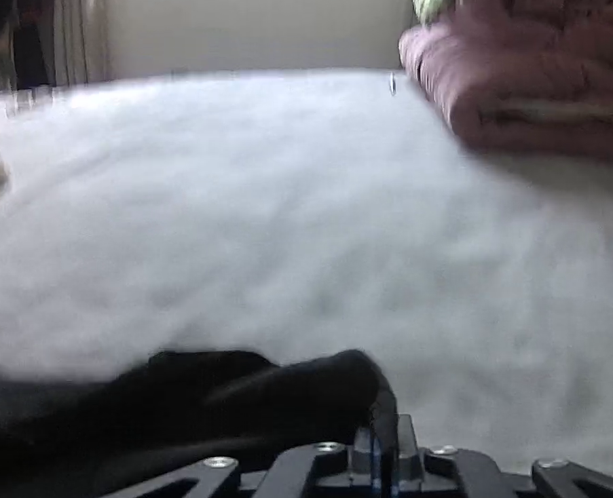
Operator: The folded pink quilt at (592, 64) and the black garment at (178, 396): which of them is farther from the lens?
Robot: The folded pink quilt
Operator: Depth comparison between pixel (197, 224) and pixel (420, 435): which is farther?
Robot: Pixel (197, 224)
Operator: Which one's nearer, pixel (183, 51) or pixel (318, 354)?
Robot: Pixel (318, 354)
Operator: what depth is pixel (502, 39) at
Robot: Approximately 60.8 centimeters
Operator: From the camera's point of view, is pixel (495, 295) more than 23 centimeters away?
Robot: Yep
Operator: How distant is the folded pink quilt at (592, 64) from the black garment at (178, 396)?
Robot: Approximately 65.7 centimeters
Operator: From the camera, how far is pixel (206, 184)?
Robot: Approximately 52.0 centimeters
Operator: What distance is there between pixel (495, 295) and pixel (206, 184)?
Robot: Approximately 32.3 centimeters
